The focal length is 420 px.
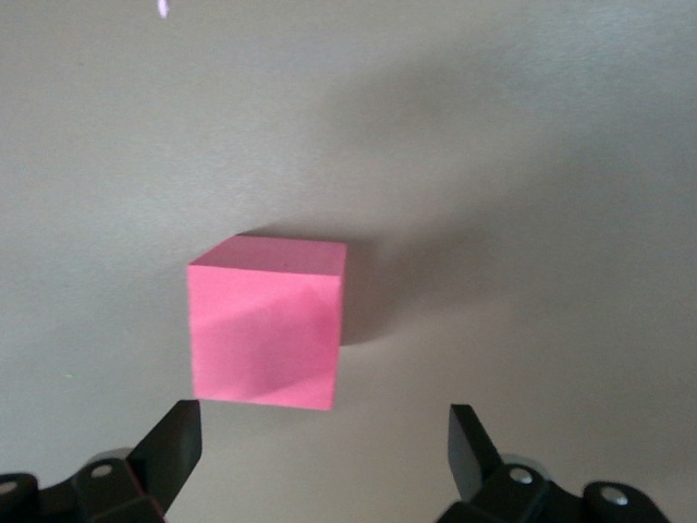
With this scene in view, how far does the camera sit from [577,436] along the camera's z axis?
0.245 m

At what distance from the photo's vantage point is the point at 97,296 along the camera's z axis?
233 mm

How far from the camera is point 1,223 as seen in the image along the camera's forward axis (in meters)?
0.223

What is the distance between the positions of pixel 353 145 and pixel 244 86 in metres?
0.059

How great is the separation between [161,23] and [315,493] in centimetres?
27.2

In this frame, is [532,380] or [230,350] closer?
[230,350]

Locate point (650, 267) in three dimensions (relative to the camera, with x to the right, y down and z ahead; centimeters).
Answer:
(15.5, 0.1, 21.7)

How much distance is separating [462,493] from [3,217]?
0.257m

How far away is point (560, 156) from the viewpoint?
204mm

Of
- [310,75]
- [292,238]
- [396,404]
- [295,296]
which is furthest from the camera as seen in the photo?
[396,404]

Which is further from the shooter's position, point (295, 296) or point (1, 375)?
point (1, 375)

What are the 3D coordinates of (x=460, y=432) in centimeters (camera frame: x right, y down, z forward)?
(3.5, 5.3, 13.4)

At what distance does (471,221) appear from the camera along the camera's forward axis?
214 mm

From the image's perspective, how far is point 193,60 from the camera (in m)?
0.198

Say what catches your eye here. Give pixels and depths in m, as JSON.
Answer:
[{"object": "red cube", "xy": [266, 323], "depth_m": 0.169}]

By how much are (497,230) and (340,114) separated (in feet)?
0.319

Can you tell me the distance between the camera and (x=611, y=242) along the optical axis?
8.43 inches

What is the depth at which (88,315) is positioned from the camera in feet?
0.776
